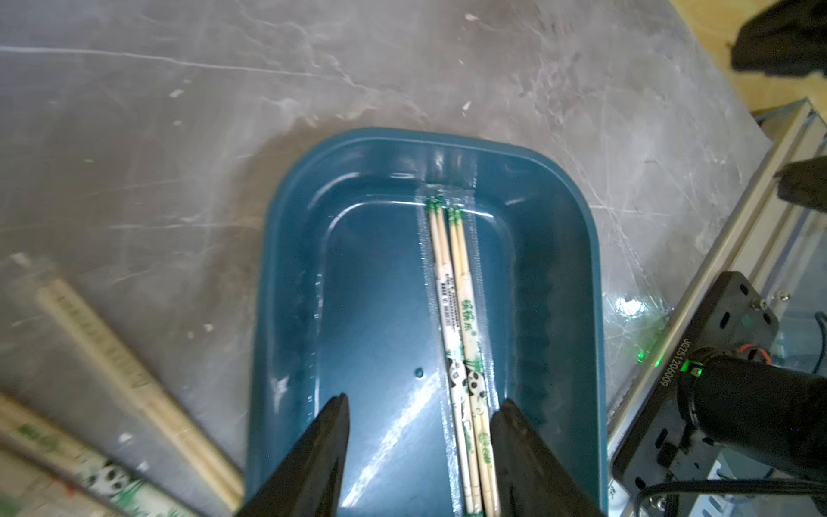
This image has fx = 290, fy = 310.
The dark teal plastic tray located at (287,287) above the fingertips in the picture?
Yes.
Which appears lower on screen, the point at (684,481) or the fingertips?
In the camera image, the point at (684,481) appears lower than the fingertips.
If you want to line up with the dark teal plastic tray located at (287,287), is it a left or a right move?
The lateral correction needed for the dark teal plastic tray located at (287,287) is to the left.
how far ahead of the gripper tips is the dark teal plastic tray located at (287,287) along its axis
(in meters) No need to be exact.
The along-axis distance from the fingertips to the dark teal plastic tray located at (287,287) works out to 0.06 m.
